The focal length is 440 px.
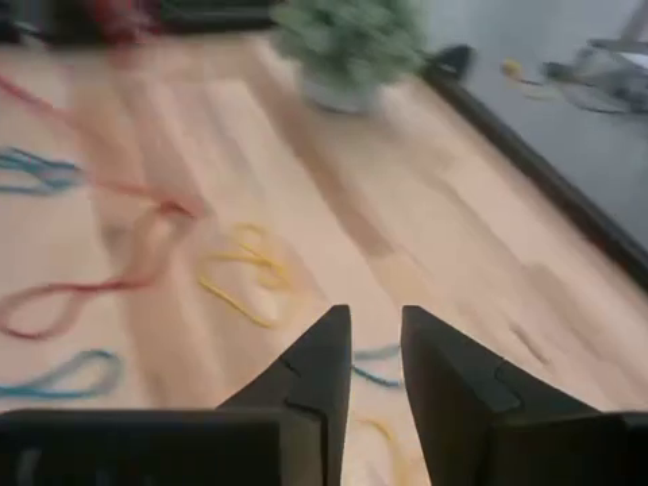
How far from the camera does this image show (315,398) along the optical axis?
0.203 ft

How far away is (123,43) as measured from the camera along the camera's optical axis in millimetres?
493

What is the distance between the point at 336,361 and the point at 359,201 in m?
0.325

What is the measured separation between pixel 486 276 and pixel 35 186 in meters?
0.364

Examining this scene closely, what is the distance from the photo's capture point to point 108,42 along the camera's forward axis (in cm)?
48.9

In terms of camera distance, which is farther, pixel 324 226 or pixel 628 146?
pixel 628 146

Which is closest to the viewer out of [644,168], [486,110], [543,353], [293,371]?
[293,371]

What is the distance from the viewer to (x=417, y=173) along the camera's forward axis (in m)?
0.434

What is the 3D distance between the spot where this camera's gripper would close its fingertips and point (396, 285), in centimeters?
23.5

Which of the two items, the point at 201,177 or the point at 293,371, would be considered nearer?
the point at 293,371

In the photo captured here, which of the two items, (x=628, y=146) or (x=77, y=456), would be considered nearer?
(x=77, y=456)

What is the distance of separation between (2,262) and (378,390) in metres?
0.262

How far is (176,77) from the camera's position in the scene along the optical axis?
1.540 ft

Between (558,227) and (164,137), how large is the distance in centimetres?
38.1

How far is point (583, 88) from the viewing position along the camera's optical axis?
2.646 metres

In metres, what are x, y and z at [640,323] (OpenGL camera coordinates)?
(0.263, -0.067, -0.356)

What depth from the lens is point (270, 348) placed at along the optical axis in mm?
287

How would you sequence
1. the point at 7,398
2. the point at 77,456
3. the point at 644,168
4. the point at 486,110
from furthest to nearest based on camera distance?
the point at 644,168 → the point at 486,110 → the point at 7,398 → the point at 77,456

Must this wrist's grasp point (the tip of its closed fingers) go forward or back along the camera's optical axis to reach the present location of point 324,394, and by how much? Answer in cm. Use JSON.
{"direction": "back", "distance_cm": 4.5}

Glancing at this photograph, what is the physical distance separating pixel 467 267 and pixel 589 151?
2.227 m

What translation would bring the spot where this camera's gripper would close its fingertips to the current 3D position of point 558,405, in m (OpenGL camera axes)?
(0.019, -0.004, 0.049)

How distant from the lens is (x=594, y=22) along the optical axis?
10.889 ft

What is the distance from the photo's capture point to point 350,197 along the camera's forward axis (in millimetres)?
394

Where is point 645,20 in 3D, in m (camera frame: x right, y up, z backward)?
(2.144, 1.478, -2.856)

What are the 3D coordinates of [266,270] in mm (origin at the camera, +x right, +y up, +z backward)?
(-42, -21, -327)

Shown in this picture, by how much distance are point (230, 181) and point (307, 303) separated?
0.445ft

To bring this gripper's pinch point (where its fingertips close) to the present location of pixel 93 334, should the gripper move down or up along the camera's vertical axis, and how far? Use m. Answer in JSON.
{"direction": "down", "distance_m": 0.037}
